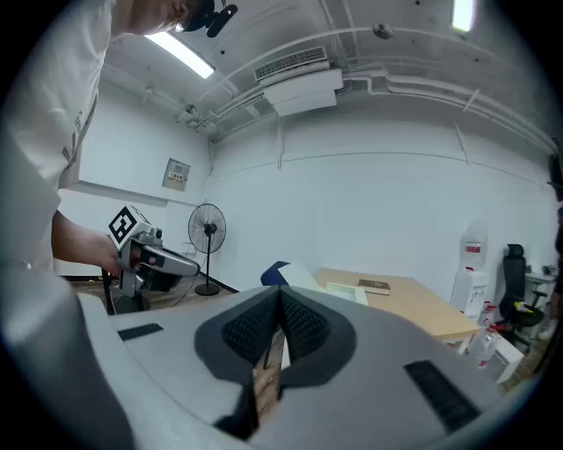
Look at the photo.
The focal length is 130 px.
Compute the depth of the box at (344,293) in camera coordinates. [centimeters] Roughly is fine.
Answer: 74
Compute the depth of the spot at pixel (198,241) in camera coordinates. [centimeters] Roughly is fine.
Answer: 197
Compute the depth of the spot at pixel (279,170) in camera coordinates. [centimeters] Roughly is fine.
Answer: 183
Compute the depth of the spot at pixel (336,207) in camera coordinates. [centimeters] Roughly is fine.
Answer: 144
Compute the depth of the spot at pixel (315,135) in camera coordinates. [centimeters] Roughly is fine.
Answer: 165
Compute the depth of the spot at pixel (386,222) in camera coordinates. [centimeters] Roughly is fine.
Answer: 118
